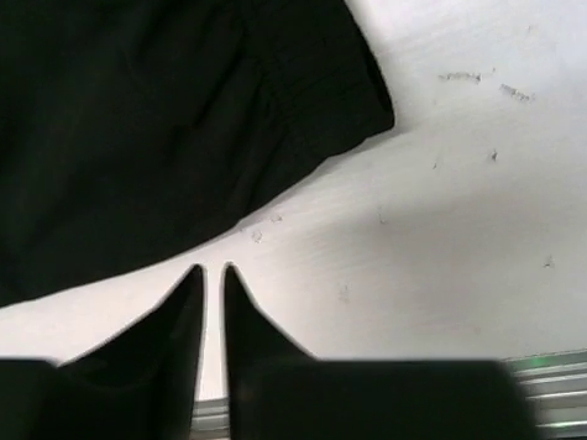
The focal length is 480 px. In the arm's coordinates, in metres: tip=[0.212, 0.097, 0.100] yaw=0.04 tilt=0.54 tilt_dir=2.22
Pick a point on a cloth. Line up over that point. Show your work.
Cloth: pixel (76, 95)
Going straight down, the gripper lands at: (279, 181)
Gap right in the picture ≈ -0.101 m
Gap up in the picture ≈ 0.033 m
Picture right, in the arm's axes = (cos(yaw), sin(yaw)) = (cos(0.04), sin(0.04)) = (0.999, 0.040)
Picture up, in the arm's axes = (-sin(yaw), cos(yaw)) = (-0.040, 0.999)
Move = gap right × picture right + gap up × picture up = -0.101 × (0.999, 0.040) + 0.033 × (-0.040, 0.999) = (-0.102, 0.029) m
Goal = tip + move = (0.212, 0.097) + (-0.102, 0.029) = (0.110, 0.126) m
Length of the move = √((-0.102)² + 0.029²) = 0.106 m
Lined up before the move (within 0.02 m)? 0.106 ≥ 0.02, so no
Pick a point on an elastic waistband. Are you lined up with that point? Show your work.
Elastic waistband: pixel (316, 59)
Going straight down, the gripper lands at: (279, 181)
Gap right in the picture ≈ 0.013 m
Gap up in the picture ≈ 0.055 m
Picture right, in the arm's axes = (cos(yaw), sin(yaw)) = (cos(0.04), sin(0.04)) = (0.999, 0.040)
Picture up, in the arm's axes = (-sin(yaw), cos(yaw)) = (-0.040, 0.999)
Move = gap right × picture right + gap up × picture up = 0.013 × (0.999, 0.040) + 0.055 × (-0.040, 0.999) = (0.011, 0.055) m
Goal = tip + move = (0.212, 0.097) + (0.011, 0.055) = (0.223, 0.152) m
Length of the move = √(0.011² + 0.055²) = 0.056 m
Lined up (within 0.02 m)? 0.056 ≥ 0.02, so no
